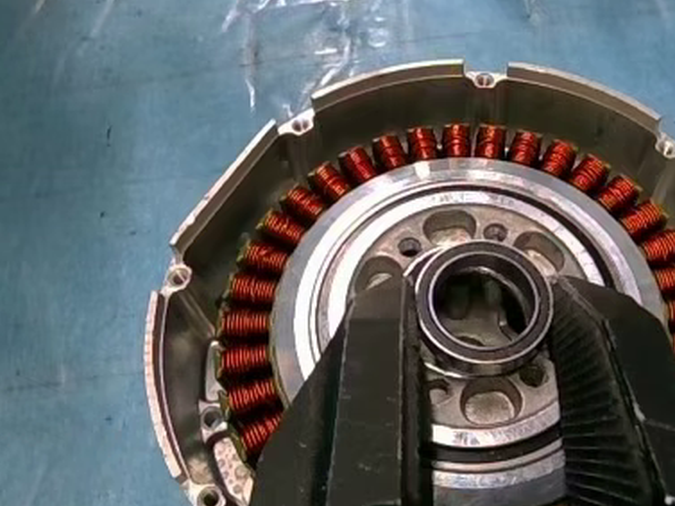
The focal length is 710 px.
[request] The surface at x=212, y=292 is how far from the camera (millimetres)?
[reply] 113 millimetres.
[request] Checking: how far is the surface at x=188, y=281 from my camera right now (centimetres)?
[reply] 10.7 centimetres.
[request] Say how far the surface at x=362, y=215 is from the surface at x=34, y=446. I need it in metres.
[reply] 0.081 metres.
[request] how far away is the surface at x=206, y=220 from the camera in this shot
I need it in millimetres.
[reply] 111 millimetres.
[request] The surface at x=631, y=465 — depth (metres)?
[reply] 0.062 metres.
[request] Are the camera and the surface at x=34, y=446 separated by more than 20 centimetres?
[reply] No.
